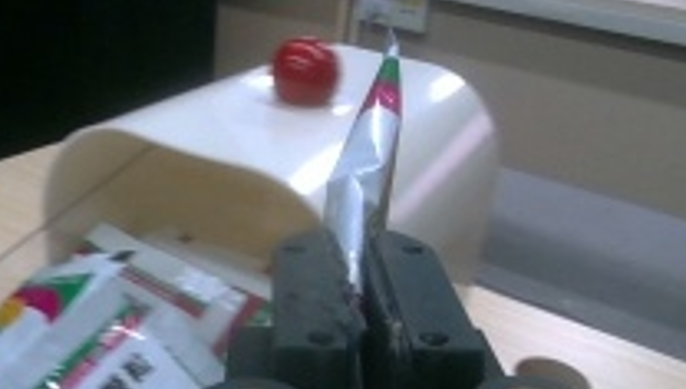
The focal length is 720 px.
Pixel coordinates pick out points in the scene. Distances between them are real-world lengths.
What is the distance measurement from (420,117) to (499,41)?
53.12 inches

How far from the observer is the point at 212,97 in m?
0.254

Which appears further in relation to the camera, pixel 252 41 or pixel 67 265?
pixel 252 41

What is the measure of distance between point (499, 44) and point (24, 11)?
0.943 meters

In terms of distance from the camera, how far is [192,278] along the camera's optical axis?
0.259 m

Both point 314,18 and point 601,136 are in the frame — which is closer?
point 601,136

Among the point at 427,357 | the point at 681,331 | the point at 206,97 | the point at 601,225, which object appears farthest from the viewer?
the point at 601,225

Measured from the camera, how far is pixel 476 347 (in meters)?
0.077

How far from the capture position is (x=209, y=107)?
0.245 metres

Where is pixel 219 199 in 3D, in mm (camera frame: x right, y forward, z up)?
(-55, 312, -2)

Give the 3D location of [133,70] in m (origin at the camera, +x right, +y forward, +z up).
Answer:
(-0.431, 1.457, 0.254)

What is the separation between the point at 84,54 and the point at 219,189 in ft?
3.808

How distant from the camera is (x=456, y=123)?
293 mm

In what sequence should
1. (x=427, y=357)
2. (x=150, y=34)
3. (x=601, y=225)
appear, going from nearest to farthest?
(x=427, y=357)
(x=150, y=34)
(x=601, y=225)

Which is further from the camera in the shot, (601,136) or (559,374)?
(601,136)

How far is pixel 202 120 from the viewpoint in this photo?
23.3 cm

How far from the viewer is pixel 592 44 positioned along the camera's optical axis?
58.38 inches

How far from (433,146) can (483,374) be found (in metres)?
0.194

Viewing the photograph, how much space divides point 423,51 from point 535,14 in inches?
10.02

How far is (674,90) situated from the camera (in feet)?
4.744

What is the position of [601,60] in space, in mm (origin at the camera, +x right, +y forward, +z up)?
(507, 1483, 262)

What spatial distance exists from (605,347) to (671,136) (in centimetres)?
108.0

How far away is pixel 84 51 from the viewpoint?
134.7cm
